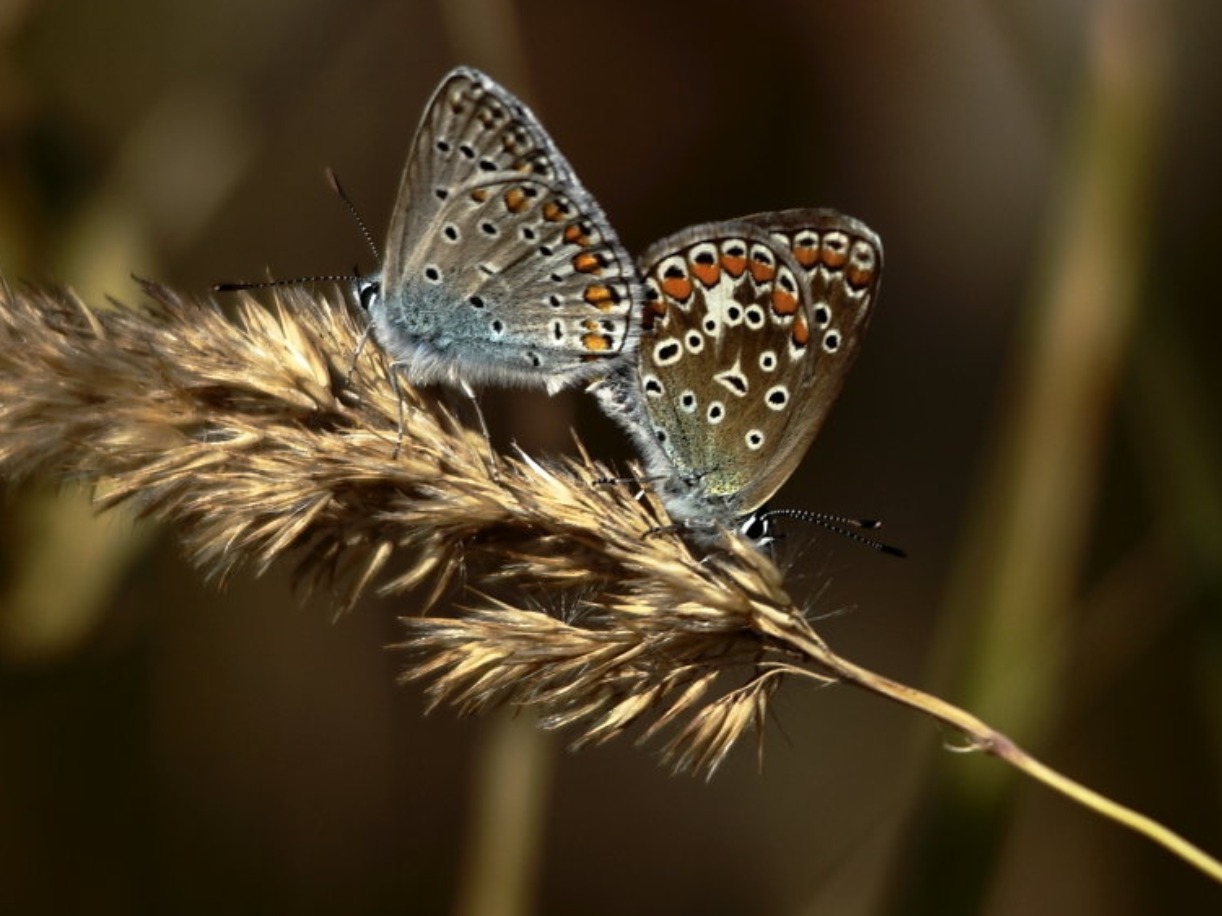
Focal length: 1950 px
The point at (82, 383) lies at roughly 0.08 metres from the camera.
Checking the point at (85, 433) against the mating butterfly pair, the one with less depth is the point at (85, 433).
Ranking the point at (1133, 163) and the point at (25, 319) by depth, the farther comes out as the point at (1133, 163).
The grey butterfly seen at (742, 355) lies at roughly 0.10 metres from the camera.
